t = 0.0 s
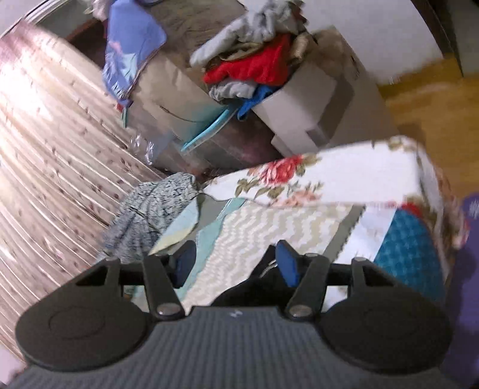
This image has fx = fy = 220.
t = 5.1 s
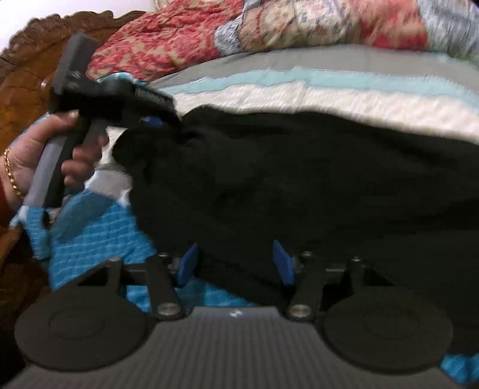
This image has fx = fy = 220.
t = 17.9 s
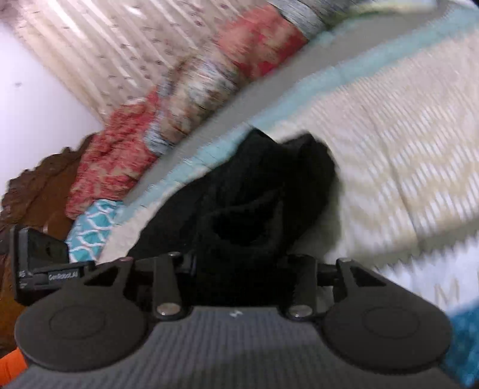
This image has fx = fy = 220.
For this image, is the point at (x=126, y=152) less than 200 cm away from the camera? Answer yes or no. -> yes
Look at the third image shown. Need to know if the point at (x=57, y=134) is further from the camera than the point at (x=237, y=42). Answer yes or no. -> yes
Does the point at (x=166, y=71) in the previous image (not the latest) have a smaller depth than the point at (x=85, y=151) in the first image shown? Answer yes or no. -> yes
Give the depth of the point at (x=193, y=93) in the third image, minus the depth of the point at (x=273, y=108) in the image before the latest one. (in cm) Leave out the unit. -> 30.0
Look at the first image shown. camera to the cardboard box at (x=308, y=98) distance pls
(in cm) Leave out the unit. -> 40.5
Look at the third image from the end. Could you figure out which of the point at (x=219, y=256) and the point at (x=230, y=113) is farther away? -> point at (x=230, y=113)
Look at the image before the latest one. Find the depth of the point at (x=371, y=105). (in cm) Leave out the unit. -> 21.7
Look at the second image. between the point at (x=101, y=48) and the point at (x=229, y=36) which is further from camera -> point at (x=101, y=48)
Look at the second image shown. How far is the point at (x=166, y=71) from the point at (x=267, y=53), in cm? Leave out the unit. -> 28.8
